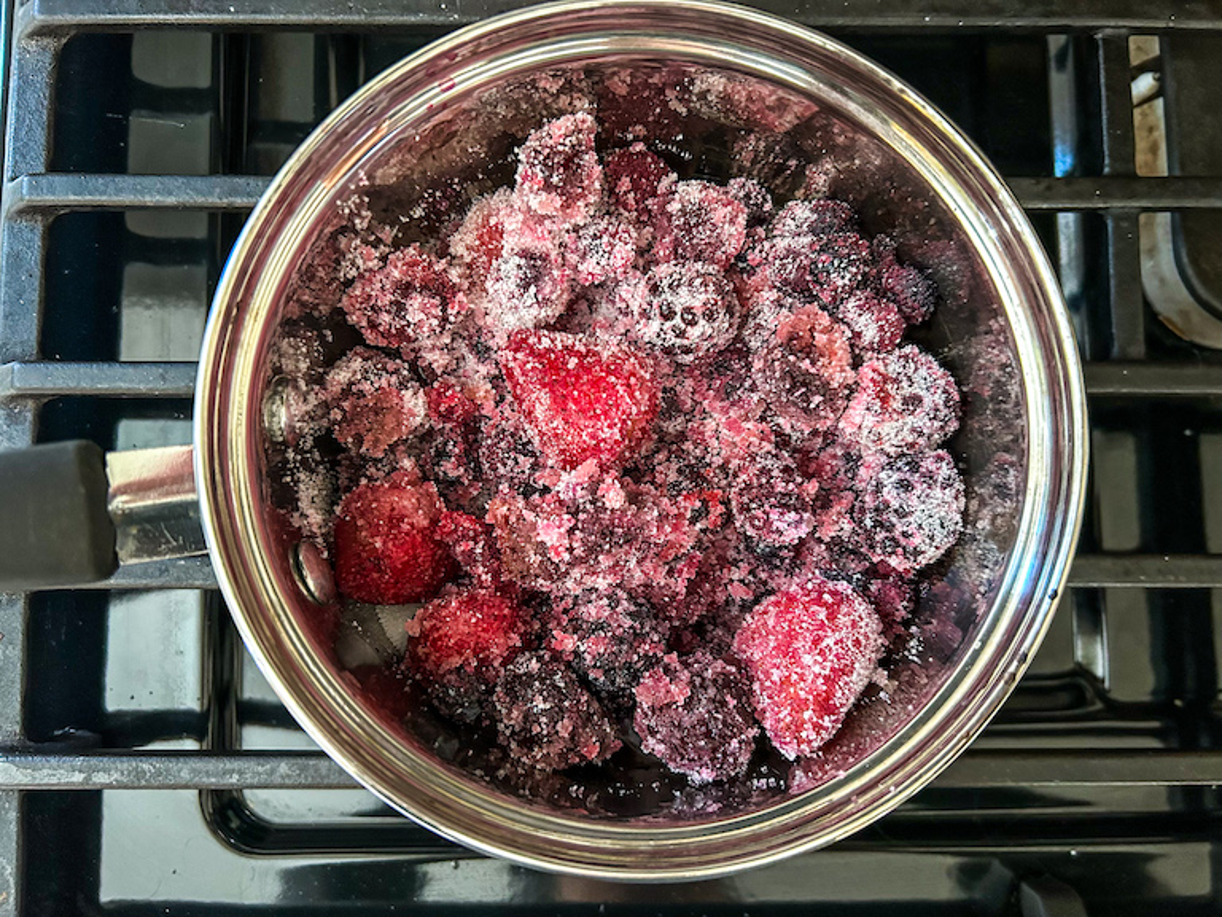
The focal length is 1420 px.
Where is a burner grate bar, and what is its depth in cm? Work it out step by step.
Location: (132, 191)
Edges: (8, 195), (269, 182)
Span in pixels = sqrt((269 - 8)**2 + (195 - 182)**2) = 261 px
True span ~ 6.3 cm
Distance = focal length * true span / span in pixels = 1420 * 6.3 / 261 = 34.3 cm
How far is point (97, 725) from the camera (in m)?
0.374
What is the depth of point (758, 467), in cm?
34.2
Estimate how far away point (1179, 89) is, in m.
0.372
